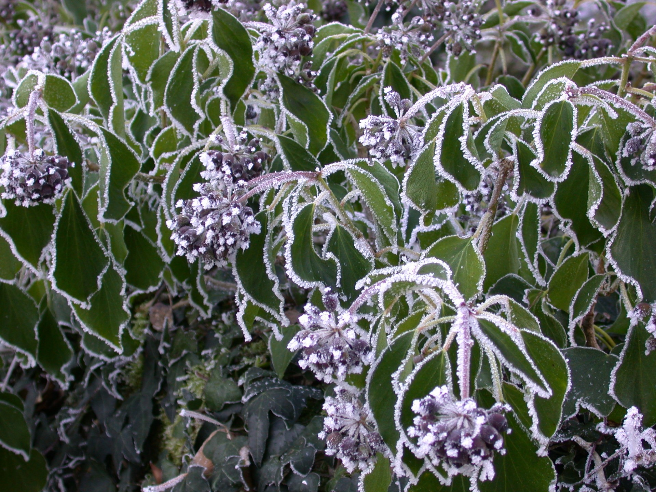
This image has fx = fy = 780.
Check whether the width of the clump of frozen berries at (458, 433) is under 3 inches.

yes

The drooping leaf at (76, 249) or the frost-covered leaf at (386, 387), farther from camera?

The drooping leaf is further away.

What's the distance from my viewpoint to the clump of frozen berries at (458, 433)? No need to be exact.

It's about 12 inches away.

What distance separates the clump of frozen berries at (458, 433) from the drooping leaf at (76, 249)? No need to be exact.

My estimate is 10 inches.

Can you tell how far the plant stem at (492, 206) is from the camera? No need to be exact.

17 inches.

